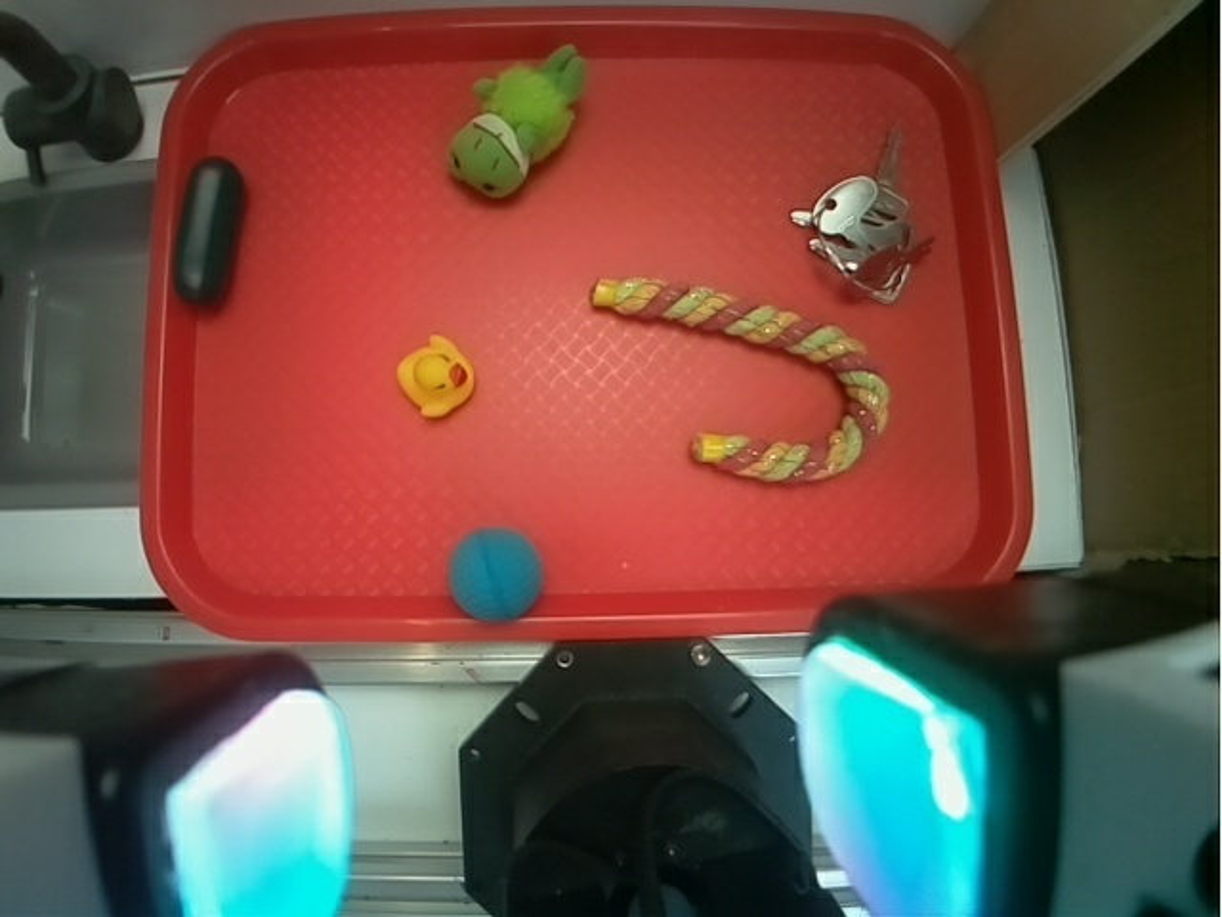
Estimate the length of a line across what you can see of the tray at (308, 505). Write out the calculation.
Physical size ≈ 41.5 cm
Edge pixels: (148, 330), (1013, 317)
Size in the image = √((1013 - 148)² + (330 - 317)²) = 865 px
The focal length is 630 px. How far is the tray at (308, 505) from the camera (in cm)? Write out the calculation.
Depth = focal length · physical size / size in the image = 630 · 41.5 / 865 = 30.2 cm
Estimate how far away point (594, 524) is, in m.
0.29
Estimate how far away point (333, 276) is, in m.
0.30
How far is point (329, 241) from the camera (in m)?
0.30
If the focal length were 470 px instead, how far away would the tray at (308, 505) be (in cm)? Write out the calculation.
Depth = focal length · physical size / size in the image = 470 · 41.5 / 865 = 22.5 cm
